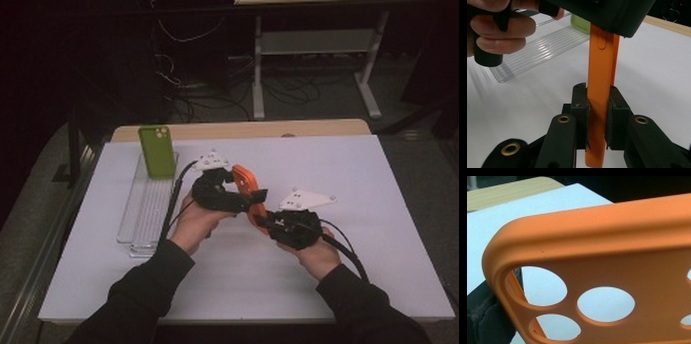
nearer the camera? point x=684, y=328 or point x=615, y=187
Closer: point x=684, y=328
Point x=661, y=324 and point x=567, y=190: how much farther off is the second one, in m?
By about 0.408 meters.
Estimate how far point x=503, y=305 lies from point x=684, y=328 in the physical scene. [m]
roughly 0.060 meters
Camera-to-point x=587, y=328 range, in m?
I'd estimate 0.077 meters.
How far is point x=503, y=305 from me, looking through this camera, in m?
About 0.074 meters.
